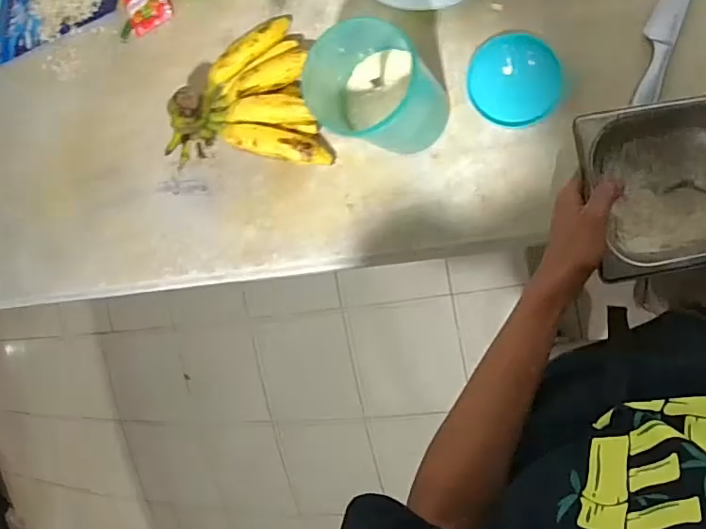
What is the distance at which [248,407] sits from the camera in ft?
5.166

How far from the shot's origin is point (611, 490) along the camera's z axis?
304 millimetres

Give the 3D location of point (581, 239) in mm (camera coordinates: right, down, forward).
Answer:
(198, -22, 475)

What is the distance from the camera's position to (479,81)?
637mm

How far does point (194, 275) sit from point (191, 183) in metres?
0.124

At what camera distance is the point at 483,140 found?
25.44 inches

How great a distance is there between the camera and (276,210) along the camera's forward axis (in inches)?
29.83

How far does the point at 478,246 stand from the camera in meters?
0.670

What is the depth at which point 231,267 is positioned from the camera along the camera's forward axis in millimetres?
769

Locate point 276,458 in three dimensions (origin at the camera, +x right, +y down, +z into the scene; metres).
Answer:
(-0.247, 0.534, 1.577)

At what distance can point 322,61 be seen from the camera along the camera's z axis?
0.545 meters

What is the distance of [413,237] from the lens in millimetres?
680

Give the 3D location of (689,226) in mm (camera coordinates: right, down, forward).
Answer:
(344, -38, 522)
